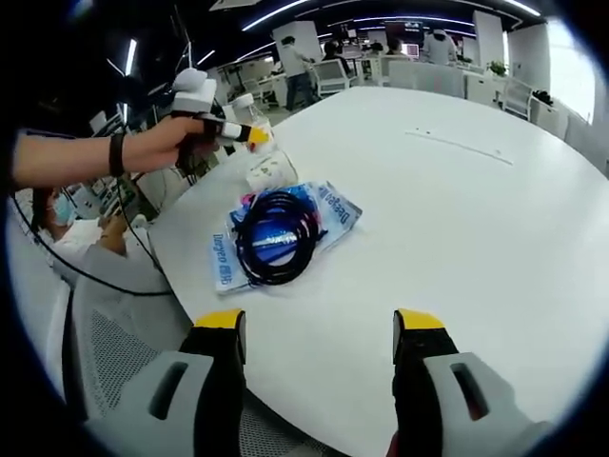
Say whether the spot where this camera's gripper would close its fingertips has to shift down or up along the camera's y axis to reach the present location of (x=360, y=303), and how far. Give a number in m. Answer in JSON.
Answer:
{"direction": "down", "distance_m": 0.029}

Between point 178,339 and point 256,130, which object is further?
point 256,130

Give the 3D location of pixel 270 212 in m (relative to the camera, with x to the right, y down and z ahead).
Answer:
(-0.058, -0.013, 0.272)

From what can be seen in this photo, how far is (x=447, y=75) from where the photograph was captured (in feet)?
2.202

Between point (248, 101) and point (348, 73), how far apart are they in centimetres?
268.5

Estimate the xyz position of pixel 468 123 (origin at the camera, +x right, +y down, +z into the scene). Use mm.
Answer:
(488, -312, 434)

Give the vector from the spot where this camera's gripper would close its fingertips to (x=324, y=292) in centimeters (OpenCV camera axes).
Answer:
(0.1, 2.2, 8.6)

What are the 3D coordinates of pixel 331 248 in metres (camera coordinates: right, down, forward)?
(0.023, 0.033, 0.252)

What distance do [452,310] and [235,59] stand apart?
611.9cm

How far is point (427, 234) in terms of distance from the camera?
0.755 feet

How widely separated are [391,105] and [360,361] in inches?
29.86

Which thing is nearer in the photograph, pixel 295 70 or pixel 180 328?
pixel 180 328

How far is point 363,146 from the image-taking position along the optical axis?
0.417m

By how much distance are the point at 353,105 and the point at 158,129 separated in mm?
677

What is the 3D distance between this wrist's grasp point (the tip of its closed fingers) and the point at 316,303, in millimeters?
86

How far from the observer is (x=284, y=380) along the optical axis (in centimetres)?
15.2

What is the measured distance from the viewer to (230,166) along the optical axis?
0.507 metres

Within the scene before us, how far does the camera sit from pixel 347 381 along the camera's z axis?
14.2cm

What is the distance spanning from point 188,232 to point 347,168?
33.7cm

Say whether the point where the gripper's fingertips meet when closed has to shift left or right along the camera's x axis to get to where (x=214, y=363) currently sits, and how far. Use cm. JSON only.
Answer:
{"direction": "left", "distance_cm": 4.9}

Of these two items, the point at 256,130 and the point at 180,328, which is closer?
the point at 180,328

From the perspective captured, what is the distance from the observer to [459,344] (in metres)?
0.132

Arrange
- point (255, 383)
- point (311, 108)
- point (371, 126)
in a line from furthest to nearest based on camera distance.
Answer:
1. point (311, 108)
2. point (371, 126)
3. point (255, 383)

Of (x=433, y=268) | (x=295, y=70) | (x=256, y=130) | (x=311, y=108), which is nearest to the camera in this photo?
(x=433, y=268)

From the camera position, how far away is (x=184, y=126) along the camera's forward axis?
0.215 metres

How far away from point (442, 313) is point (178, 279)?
0.374 meters

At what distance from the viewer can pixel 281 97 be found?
3.691 metres
